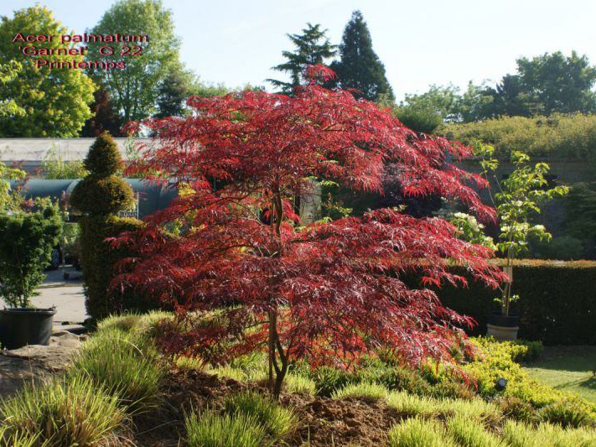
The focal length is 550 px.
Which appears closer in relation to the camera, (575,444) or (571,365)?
(575,444)

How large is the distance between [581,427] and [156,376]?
136 inches

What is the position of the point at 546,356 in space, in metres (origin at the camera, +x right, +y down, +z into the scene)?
(3.53, 1.89, 7.79)

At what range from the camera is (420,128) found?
21.0 metres

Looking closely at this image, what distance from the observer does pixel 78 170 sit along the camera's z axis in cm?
2139

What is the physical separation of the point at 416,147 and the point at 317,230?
1339 millimetres

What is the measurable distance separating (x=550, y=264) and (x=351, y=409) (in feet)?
17.8

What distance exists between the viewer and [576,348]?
8.26 meters

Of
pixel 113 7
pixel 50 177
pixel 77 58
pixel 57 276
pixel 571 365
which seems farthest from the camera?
pixel 113 7

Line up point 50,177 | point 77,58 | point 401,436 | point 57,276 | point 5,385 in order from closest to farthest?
point 401,436 → point 5,385 → point 57,276 → point 50,177 → point 77,58

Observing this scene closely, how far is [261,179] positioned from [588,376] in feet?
16.7

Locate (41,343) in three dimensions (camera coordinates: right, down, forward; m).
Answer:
(-3.07, 1.44, 6.66)

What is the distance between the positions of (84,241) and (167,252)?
4.12m

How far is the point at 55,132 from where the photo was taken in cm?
3209

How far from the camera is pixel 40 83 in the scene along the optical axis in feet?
102

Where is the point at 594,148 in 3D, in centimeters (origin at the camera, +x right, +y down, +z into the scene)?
(934, -238, 1727)

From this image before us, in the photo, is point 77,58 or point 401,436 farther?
point 77,58

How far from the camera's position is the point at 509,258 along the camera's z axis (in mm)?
8186

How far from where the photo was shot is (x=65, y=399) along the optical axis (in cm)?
338

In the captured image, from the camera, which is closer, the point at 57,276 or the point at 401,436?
the point at 401,436

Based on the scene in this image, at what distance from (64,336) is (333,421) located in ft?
14.2

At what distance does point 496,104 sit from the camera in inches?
1710

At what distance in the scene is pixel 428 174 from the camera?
14.0ft
